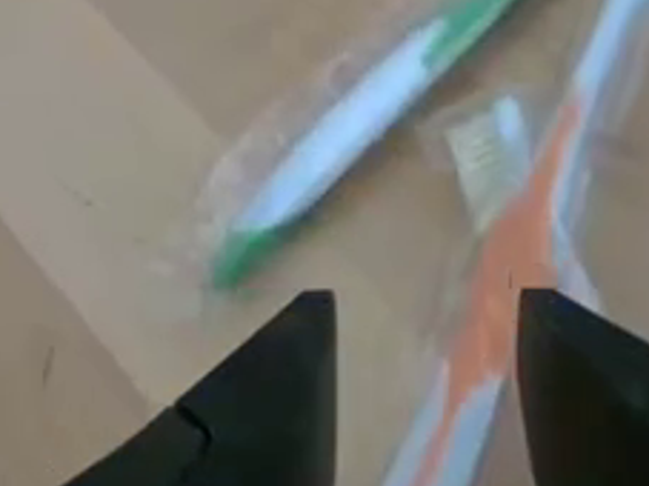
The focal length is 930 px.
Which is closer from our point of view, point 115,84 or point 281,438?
point 281,438

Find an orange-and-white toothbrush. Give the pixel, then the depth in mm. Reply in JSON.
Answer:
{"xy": [498, 261], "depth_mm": 177}

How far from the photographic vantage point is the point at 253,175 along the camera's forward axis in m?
0.194

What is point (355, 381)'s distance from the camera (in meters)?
0.175

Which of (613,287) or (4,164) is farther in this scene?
(4,164)

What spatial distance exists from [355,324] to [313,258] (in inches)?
0.63

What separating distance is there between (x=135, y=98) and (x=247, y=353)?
0.130 m

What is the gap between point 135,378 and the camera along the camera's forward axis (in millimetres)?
182

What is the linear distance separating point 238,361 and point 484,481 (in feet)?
0.311

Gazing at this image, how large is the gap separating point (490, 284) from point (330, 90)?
0.181 feet

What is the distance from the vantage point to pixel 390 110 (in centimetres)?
18.8

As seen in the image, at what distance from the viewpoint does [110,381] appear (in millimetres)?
183

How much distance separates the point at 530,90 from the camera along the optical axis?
0.190 metres

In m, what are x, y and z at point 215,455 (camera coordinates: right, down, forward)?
(-0.008, 0.015, 0.067)

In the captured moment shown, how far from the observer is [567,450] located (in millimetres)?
89

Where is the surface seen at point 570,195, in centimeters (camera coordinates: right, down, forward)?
(4.8, -0.9, 18.1)

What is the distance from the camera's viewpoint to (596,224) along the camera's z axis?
7.04 inches

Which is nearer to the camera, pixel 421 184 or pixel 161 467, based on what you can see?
pixel 161 467
